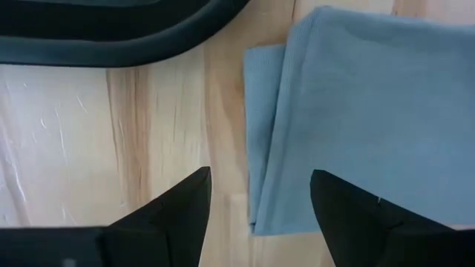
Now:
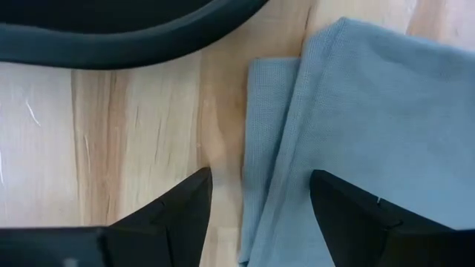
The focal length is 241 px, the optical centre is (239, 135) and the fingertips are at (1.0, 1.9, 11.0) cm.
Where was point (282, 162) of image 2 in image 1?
[277, 136]
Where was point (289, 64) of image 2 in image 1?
[278, 51]
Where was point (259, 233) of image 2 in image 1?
[262, 200]
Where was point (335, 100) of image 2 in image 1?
[319, 81]
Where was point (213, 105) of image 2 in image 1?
[217, 90]
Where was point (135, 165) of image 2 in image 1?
[158, 142]
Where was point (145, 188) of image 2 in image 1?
[168, 162]
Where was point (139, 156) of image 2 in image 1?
[161, 135]
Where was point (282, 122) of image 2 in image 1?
[275, 102]
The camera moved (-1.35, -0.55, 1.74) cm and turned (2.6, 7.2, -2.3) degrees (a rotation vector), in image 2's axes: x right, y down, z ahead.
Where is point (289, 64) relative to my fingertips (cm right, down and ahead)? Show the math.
Match in image 1: (278, 51)
Lens distortion: small
With the camera's turn undone = (278, 51) rotated by (-2.6, -7.2, 2.3) degrees = (250, 65)
Shift in x = 250 - 289 = -39 px
Pixels from centre = 250 - 239 = 11 px
Depth = (focal length × move right - pixels from centre × move ahead) / shift = (241 × (-1.35) - 11 × 1.74) / (-39) = (-325.35 - 19.14) / (-39) = -344.49 / (-39) = 8.8 cm
Right of the camera = (x - centre x) × depth / focal length = (289 - 239) × 8.8 / 241 = 1.8 cm
Down from the camera = (y - centre y) × depth / focal length = (64 - 135) × 8.8 / 241 = -2.6 cm
From the fingertips = (right, down, depth) - fingertips = (1.8, -2.6, 8.8) - (1.0, 1.9, 11.0) = (0.8, -4.5, -2.2) cm
If I closed now, would that point be between the fingertips? no
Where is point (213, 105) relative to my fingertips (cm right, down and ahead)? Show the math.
Match in image 1: (217, 90)
Lens distortion: small
With the camera's turn undone = (217, 90) rotated by (-2.6, -7.2, 2.3) degrees = (188, 99)
Shift in x = 188 - 213 = -25 px
Pixels from centre = 188 - 239 = -51 px
Depth = (focal length × move right - pixels from centre × move ahead) / shift = (241 × (-1.35) - (-51) × 1.74) / (-25) = (-325.35 - (-88.74)) / (-25) = -236.61 / (-25) = 9.5 cm
Right of the camera = (x - centre x) × depth / focal length = (213 - 239) × 9.5 / 241 = -1.0 cm
Down from the camera = (y - centre y) × depth / focal length = (105 - 135) × 9.5 / 241 = -1.2 cm
From the fingertips = (right, down, depth) - fingertips = (-1.0, -1.2, 9.5) - (1.0, 1.9, 11.0) = (-2.0, -3.1, -1.5) cm
If I closed now, would that point be between the fingertips? no
